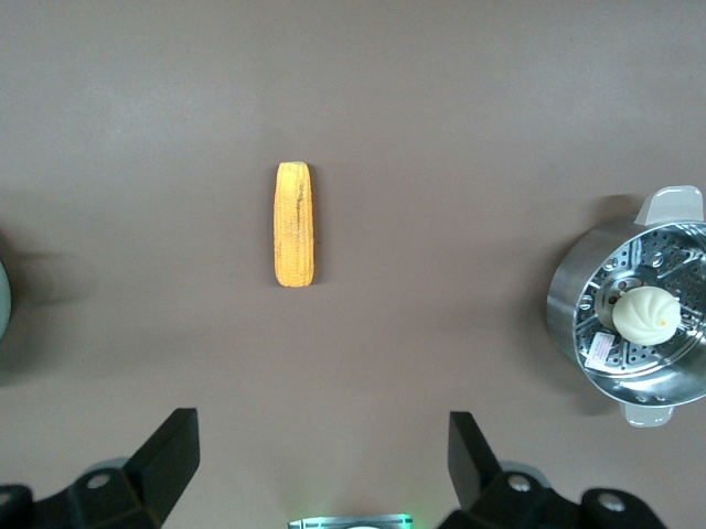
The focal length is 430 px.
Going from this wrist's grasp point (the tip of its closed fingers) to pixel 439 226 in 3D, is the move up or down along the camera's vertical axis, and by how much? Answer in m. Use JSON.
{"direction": "up", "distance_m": 0.112}

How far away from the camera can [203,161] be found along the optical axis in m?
0.537

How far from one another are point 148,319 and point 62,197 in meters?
0.191

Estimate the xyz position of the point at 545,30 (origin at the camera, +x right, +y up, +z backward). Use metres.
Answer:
(0.226, 0.281, -0.503)

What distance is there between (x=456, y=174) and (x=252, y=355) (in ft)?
1.221

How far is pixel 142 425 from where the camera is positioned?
0.631m

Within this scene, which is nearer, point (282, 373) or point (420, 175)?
point (420, 175)

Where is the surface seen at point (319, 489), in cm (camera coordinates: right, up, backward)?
(-5.7, -34.9, -66.1)

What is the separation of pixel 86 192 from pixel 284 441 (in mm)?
442

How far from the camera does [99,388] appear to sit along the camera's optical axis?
24.25 inches

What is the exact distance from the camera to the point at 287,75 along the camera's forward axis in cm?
51.3

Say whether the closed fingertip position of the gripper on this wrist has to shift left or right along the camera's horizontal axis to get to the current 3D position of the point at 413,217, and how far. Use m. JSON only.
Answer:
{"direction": "right", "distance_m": 0.085}

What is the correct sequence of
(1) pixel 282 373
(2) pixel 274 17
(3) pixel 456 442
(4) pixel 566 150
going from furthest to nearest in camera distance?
(1) pixel 282 373
(4) pixel 566 150
(2) pixel 274 17
(3) pixel 456 442

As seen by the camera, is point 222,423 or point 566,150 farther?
point 222,423

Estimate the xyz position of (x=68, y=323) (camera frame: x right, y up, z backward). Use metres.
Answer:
(-0.401, -0.080, -0.591)

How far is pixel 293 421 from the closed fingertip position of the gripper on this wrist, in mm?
504

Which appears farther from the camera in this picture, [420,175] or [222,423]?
[222,423]

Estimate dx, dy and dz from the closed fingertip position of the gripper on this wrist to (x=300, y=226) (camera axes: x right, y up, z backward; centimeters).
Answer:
(-5.6, 10.8, -35.2)

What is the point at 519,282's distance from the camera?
0.581 meters

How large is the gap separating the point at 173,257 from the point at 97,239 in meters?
0.102

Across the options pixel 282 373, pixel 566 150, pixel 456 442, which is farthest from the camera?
pixel 282 373

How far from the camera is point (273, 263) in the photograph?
0.572 metres

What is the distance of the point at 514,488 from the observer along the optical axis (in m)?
0.102

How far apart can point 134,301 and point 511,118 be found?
55.2 cm

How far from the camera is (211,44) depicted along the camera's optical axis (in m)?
0.504

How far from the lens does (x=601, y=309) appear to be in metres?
0.591

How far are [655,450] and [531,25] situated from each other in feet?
2.097
